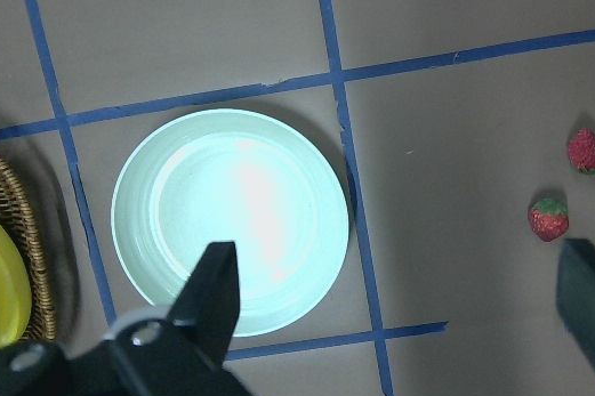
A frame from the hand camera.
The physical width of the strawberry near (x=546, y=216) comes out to 0.032 m.
